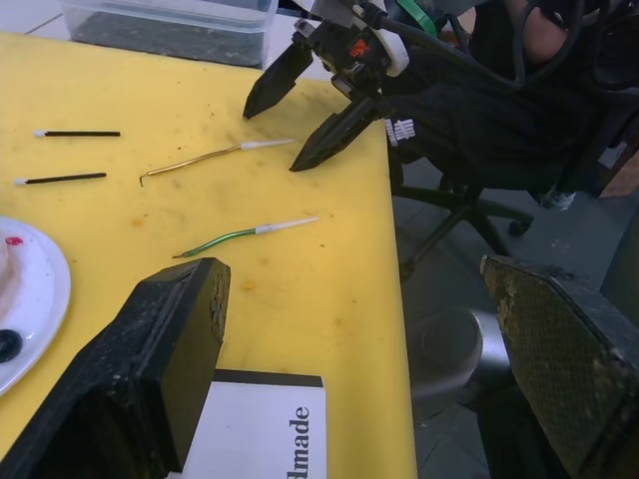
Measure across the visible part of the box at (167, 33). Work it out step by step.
Actual span ≈ 19.0 cm
Edges: (71, 33), (267, 33)
Span in pixels = 267 − 71 = 196 px
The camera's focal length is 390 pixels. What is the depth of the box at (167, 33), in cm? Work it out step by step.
Distance = focal length × actual span ÷ span in pixels = 390 × 19.0 ÷ 196 = 37.8 cm
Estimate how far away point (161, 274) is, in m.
0.080
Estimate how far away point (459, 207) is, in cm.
130.1
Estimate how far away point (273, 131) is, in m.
0.319
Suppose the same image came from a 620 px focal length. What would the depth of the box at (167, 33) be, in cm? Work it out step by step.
Distance = focal length × actual span ÷ span in pixels = 620 × 19.0 ÷ 196 = 60.1 cm
